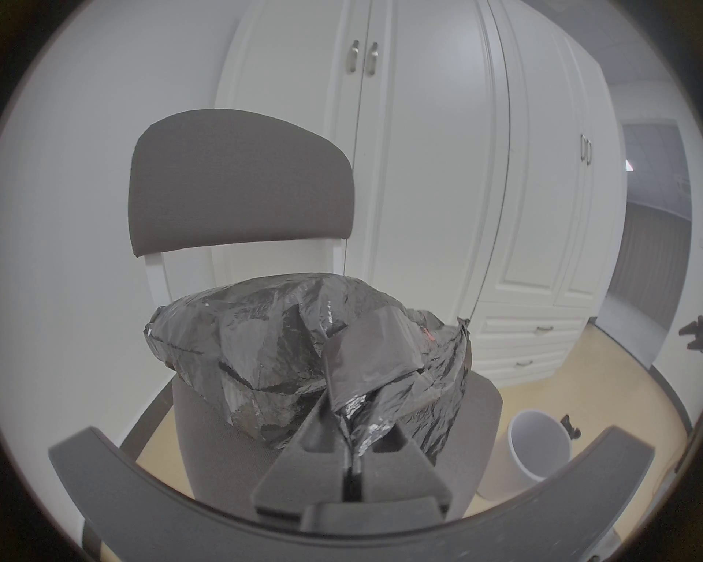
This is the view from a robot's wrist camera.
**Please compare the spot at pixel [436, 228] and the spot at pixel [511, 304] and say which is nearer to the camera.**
The spot at pixel [436, 228], I think.

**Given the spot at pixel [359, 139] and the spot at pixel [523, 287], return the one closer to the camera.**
The spot at pixel [359, 139] is closer to the camera.

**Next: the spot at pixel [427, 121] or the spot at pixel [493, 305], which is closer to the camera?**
It's the spot at pixel [427, 121].

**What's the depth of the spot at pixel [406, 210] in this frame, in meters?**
It's roughly 0.423 m from the lens.

